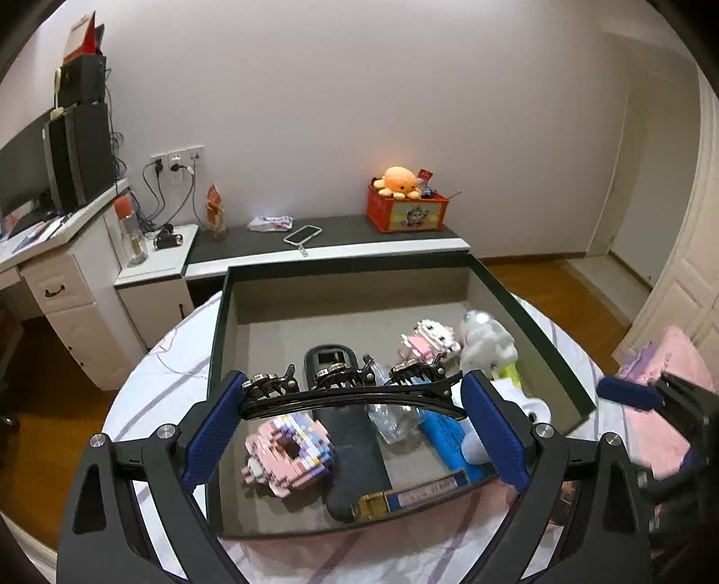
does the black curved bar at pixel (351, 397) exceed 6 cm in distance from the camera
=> yes
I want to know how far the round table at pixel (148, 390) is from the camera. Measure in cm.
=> 19.2
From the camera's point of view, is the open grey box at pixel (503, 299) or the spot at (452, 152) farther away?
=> spot at (452, 152)
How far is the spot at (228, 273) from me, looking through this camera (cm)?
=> 24.4
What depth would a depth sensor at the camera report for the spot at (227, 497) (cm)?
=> 12.1
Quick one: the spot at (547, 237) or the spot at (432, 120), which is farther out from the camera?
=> spot at (547, 237)
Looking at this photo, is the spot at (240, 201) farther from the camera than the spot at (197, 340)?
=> yes
